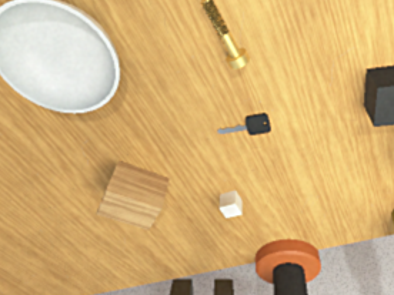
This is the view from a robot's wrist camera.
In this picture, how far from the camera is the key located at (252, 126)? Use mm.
326 mm
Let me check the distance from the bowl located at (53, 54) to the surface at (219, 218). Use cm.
26.7 cm
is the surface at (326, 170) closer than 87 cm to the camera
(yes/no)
Yes
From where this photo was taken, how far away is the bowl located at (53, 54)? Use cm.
29.8 cm
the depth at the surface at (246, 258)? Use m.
0.494 m
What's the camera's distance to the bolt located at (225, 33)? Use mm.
254 mm
